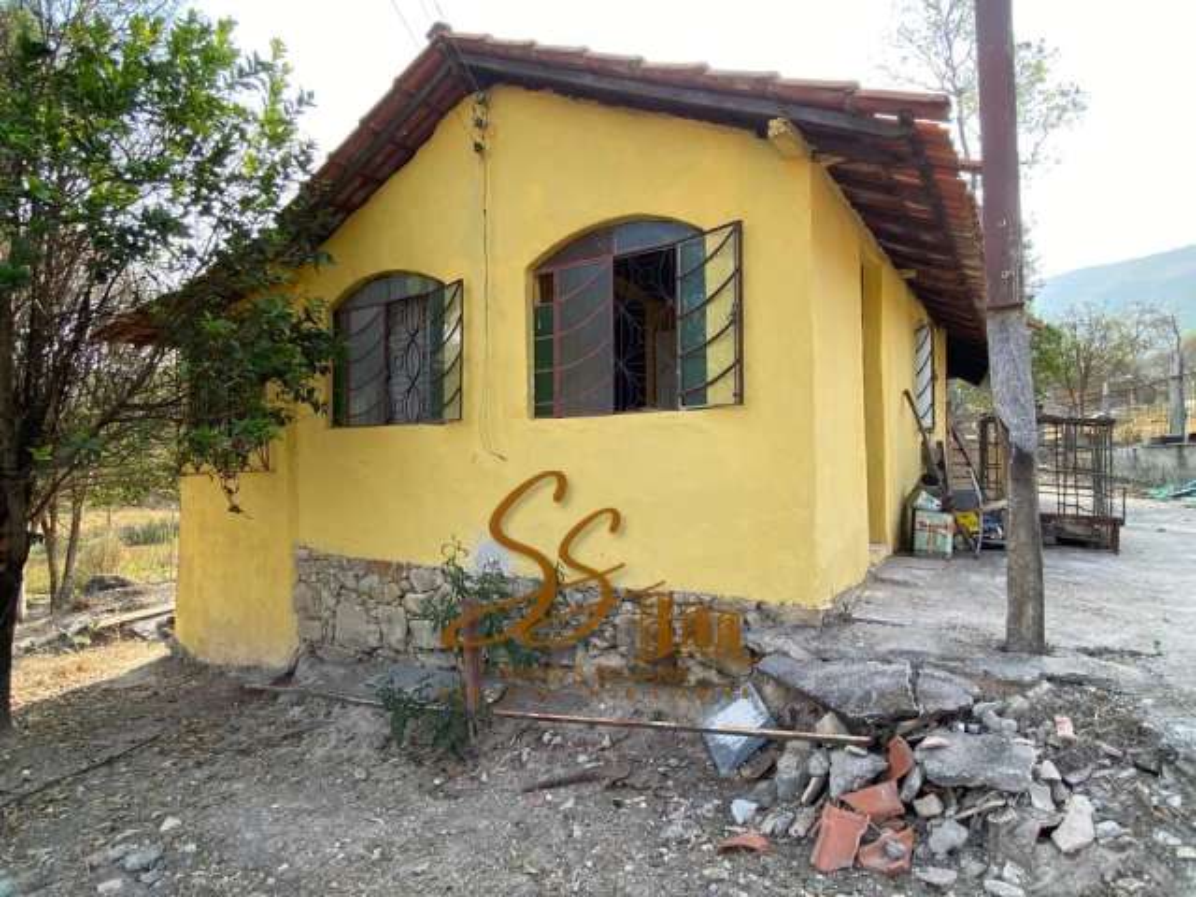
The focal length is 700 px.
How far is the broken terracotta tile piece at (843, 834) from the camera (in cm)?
299.2
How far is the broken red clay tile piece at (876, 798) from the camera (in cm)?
307.2
